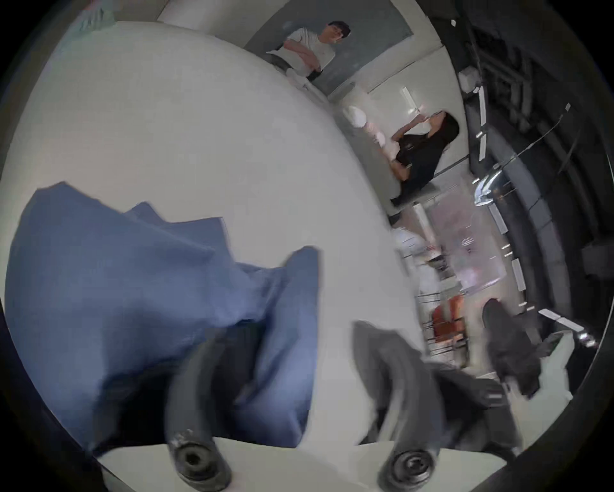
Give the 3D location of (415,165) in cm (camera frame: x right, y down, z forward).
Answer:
(70.4, -52.0, 97.3)

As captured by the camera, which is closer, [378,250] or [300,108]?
[378,250]

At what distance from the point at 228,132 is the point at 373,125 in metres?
2.904

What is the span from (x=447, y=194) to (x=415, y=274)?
161.01 inches

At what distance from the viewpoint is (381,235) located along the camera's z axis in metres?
0.485

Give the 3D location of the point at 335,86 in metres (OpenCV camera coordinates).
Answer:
(0.423, -2.403, 2.020)

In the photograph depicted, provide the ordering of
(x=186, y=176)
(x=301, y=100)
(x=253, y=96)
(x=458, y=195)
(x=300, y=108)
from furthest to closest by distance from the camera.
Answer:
(x=458, y=195) → (x=301, y=100) → (x=300, y=108) → (x=253, y=96) → (x=186, y=176)

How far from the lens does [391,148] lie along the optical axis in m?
2.869

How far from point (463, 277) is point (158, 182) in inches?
292.50

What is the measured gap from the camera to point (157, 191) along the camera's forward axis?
0.363 ft

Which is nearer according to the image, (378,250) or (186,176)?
(186,176)

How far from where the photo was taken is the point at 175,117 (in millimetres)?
142

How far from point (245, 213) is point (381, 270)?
0.319 metres

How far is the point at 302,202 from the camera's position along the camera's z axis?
9.91 inches

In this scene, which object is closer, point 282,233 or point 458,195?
point 282,233

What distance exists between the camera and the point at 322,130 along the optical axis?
20.48 inches

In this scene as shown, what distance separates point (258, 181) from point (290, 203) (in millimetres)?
52

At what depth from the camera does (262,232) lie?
0.583ft

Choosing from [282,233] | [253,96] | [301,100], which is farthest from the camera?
[301,100]

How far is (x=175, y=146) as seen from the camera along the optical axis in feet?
0.440

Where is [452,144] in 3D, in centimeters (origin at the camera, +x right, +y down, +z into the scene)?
(373.4, -259.7, 318.8)

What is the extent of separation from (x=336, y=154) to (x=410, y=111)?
11.318 feet

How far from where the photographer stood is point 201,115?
0.174 meters
